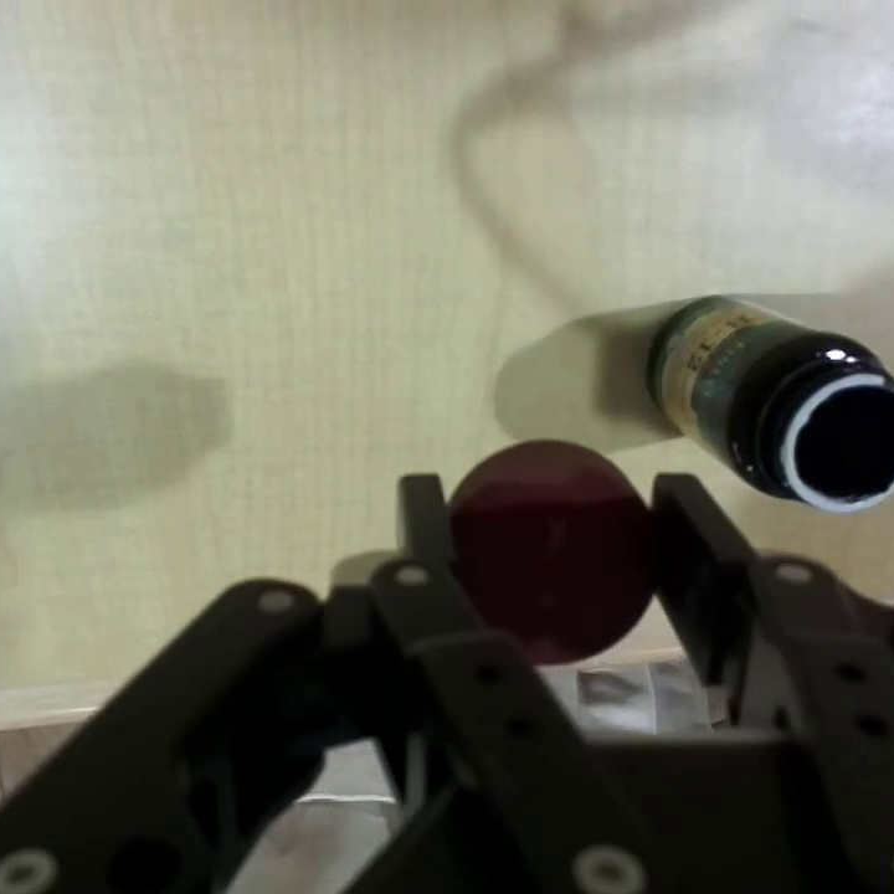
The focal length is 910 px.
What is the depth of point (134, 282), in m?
0.28
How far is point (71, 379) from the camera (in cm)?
29.3
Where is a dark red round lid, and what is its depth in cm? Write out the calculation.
Position in the image: (553, 573)
Opposite edges: (493, 455), (618, 642)
Apparent size = sqrt((618 - 493)^2 + (642 - 455)^2) = 225 px
True size ≈ 4.1 cm
Depth = focal length * true size / apparent size = 910 * 4.1 / 225 = 16.6 cm
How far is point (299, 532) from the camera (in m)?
0.32
